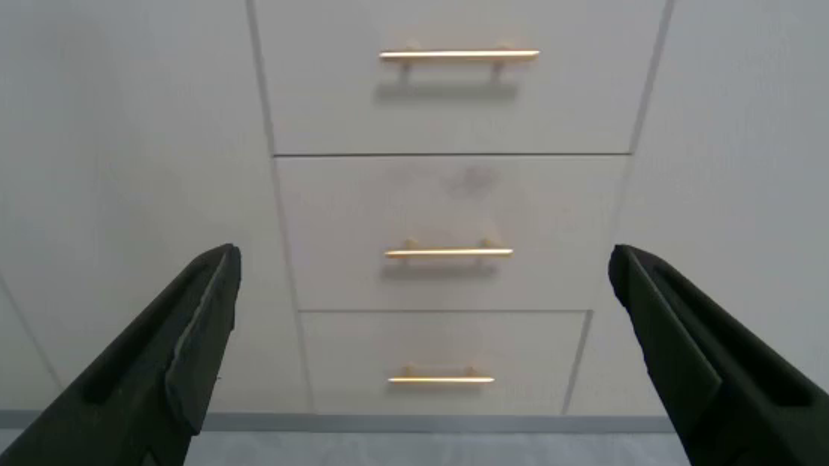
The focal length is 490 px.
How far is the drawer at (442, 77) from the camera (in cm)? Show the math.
True span ≈ 40.9 cm
Edge pixels: (267, 77), (646, 77)
Apparent span = 646 − 267 = 379 px
Depth = focal length × true span ÷ apparent span = 490 × 40.9 ÷ 379 = 52.9 cm
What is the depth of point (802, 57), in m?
0.52
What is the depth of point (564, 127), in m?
0.56
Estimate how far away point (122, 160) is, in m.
0.57
